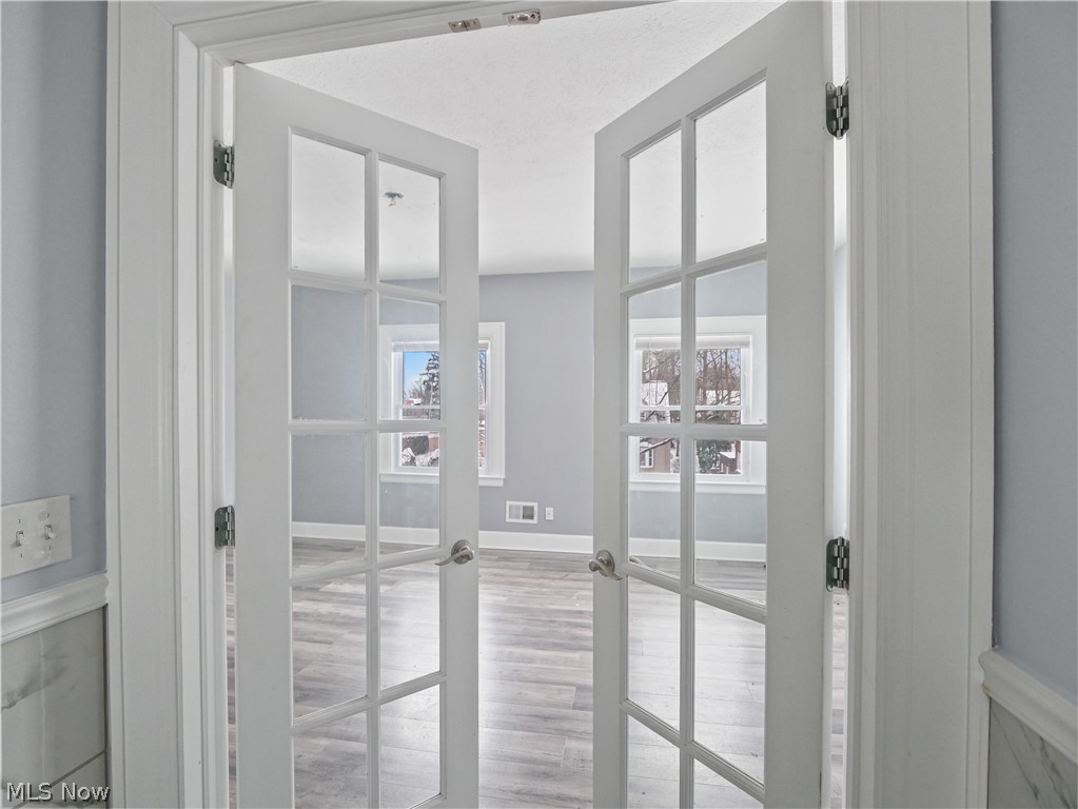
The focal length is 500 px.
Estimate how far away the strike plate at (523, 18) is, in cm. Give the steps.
Edge pixels: (505, 19), (541, 16)
Actual span ~ 6.8 cm
Span in pixels = sqrt((541 - 505)**2 + (19 - 16)**2) = 36 px
Distance = focal length * actual span / span in pixels = 500 * 6.8 / 36 = 94.4 cm
